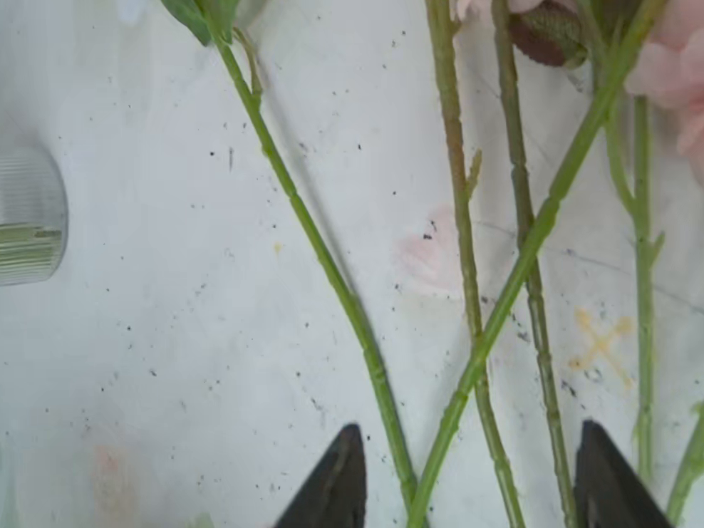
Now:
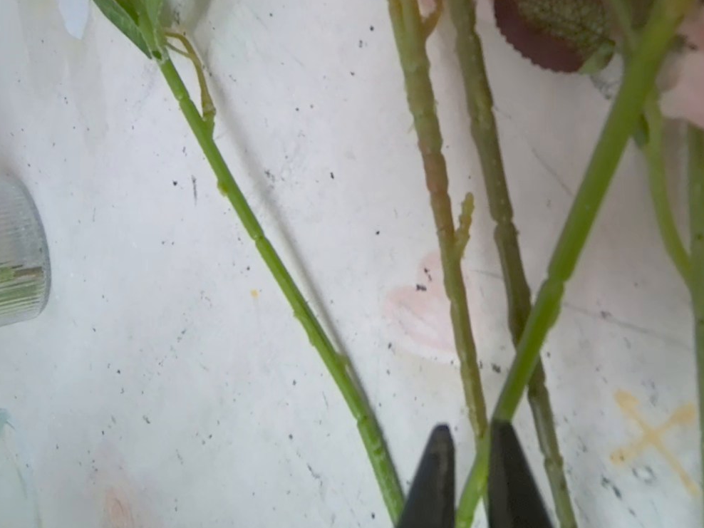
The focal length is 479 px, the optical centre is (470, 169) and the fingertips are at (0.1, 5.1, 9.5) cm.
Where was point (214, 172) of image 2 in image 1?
[258, 138]
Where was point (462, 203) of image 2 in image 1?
[473, 157]
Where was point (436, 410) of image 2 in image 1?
[432, 338]
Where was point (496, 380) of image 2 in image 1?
[487, 306]
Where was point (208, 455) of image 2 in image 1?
[213, 400]
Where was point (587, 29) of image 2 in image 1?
[569, 38]
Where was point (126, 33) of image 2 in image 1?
[186, 22]
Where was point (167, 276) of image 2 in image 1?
[192, 237]
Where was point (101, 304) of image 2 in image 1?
[118, 265]
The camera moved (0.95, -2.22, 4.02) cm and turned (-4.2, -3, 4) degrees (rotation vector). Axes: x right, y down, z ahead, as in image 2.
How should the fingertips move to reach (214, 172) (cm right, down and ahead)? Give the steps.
Match in image 1: (258, 138)
Lens distortion: small
With the camera's turn undone = (258, 138) rotated by (4.2, 3, -4) degrees = (283, 117)
Parallax in x = 283 − 214 = 69 px
Pixels from centre = 283 − 470 = -187 px
Depth = (focal length × move right − pixels from centre × move ahead) ÷ parallax = (479 × 0.95 − (-187) × 4.02) ÷ 69 = (455.05 − (-751.74)) ÷ 69 = 1206.79 ÷ 69 = 17.5 cm
Right of the camera = (x − centre x) × depth ÷ focal length = (214 − 470) × 17.5 ÷ 479 = -9.4 cm
Down from the camera = (y − centre y) × depth ÷ focal length = (172 − 169) × 17.5 ÷ 479 = 0.1 cm
From the fingertips = (right, down, depth) − fingertips = (-9.4, 0.1, 17.5) − (0.1, 5.1, 9.5) = (-9.5, -5.0, 8.0) cm
Between the fingers? no
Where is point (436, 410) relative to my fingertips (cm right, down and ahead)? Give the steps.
Match in image 1: (432, 338)
Lens distortion: small
With the camera's turn undone = (432, 338) rotated by (4.2, 3, -4) degrees = (468, 300)
Parallax in y = 300 − 410 = -110 px
Pixels from centre = 300 − 169 = 131 px
Depth = (focal length × move down − pixels from centre × move ahead) ÷ parallax = (479 × (-2.22) − 131 × 4.02) ÷ (-110) = (-1063.38 − 526.62) ÷ (-110) = -1590 ÷ (-110) = 14.5 cm
Right of the camera ≈ -1.0 cm
Down from the camera ≈ 6.8 cm
From the fingertips = (right, down, depth) − fingertips = (-1.0, 6.8, 14.5) − (0.1, 5.1, 9.5) = (-1.1, 1.7, 5.0) cm
Between the fingers? no
